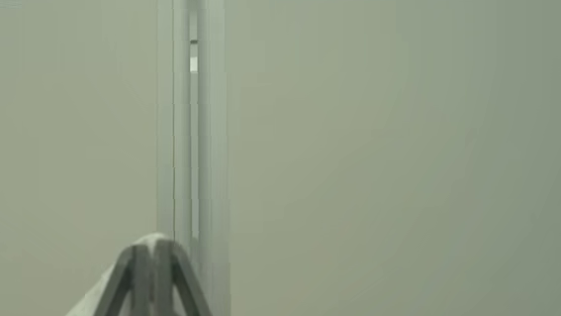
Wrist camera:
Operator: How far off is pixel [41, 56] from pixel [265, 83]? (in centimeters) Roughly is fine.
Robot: approximately 24 cm
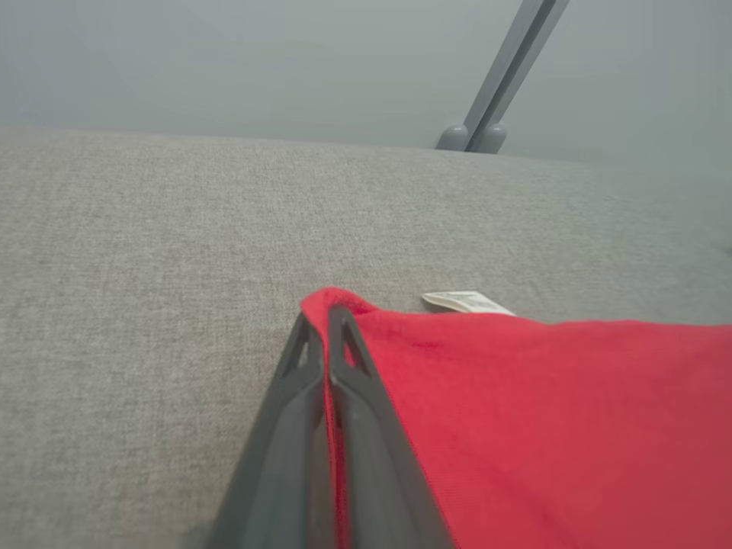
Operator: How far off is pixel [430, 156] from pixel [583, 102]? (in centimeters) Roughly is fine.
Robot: approximately 49 cm
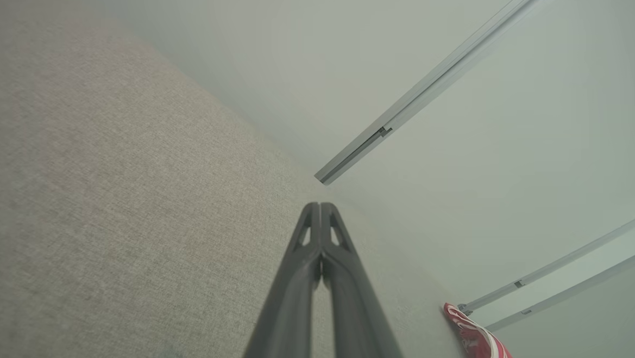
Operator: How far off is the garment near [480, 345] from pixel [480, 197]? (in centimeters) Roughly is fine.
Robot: approximately 58 cm
